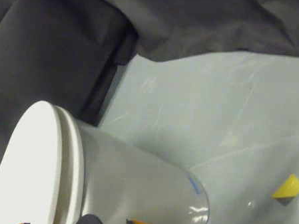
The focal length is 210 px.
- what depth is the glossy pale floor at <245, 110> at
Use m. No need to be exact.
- Approximately 0.65 meters.
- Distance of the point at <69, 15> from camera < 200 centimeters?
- yes
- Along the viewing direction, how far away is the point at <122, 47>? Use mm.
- Close to 1105 millimeters.
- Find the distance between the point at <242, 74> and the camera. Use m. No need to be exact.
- 0.72 meters or so.
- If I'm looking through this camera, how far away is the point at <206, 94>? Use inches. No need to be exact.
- Around 31 inches.
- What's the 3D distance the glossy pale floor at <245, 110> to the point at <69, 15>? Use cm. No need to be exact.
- Around 81 centimeters.
